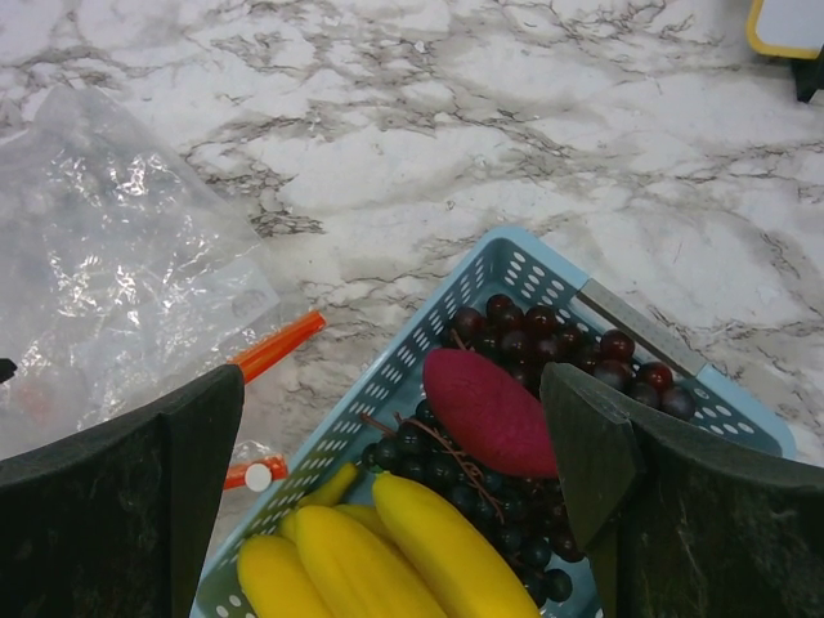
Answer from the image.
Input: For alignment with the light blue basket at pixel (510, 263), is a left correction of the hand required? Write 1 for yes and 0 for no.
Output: 0
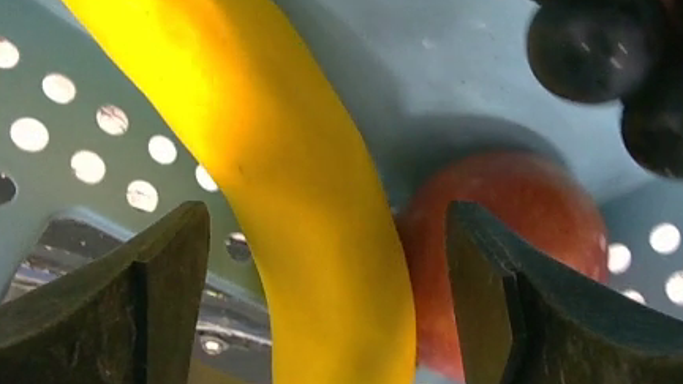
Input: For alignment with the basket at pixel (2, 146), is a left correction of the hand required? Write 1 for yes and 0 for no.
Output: 1
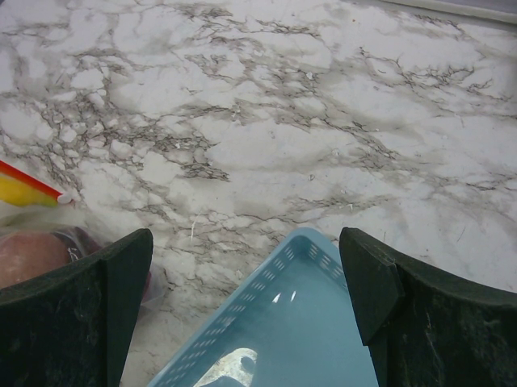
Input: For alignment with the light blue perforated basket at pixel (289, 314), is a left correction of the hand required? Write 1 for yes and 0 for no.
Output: 0
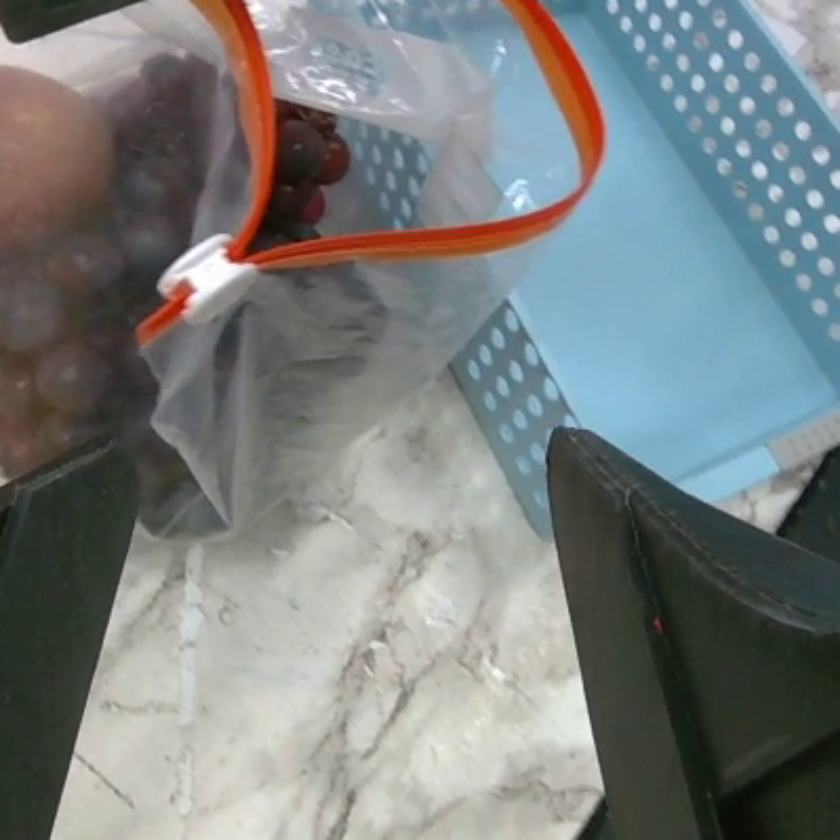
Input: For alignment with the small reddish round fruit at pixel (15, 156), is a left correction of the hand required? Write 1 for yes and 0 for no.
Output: 1
